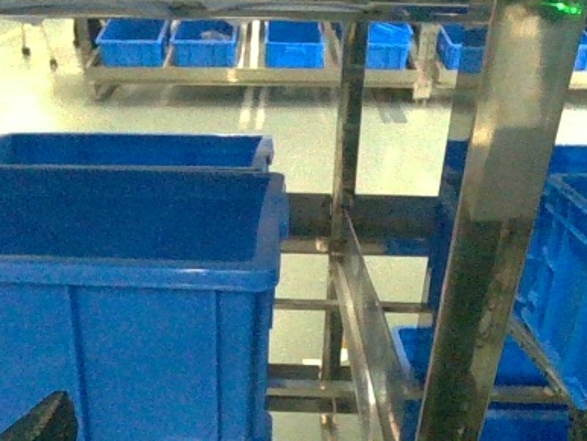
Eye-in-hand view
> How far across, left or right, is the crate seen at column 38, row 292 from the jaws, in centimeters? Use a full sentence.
Laterally, the crate seen at column 38, row 292 lies away from the gripper tips by 16.9cm left.
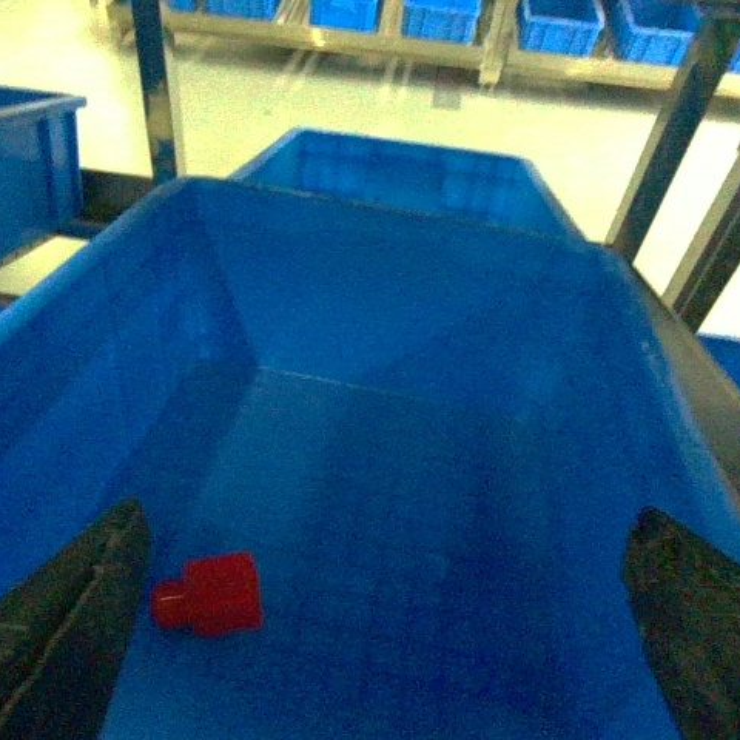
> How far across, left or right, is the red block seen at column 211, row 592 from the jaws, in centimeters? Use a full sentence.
Laterally, the red block seen at column 211, row 592 lies away from the gripper tips by 7.3cm left.
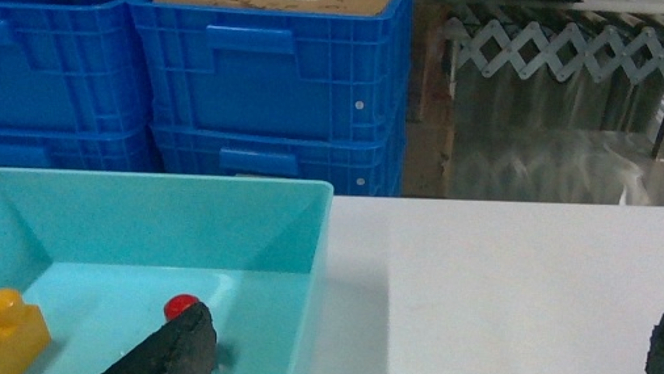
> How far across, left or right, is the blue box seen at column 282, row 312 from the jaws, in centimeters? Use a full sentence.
Laterally, the blue box seen at column 282, row 312 lies away from the gripper tips by 9.7cm left.
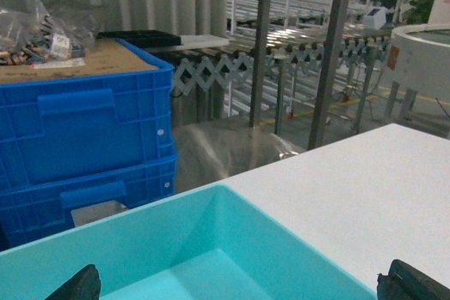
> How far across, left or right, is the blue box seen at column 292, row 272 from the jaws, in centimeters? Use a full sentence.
Laterally, the blue box seen at column 292, row 272 lies away from the gripper tips by 7.3cm right.
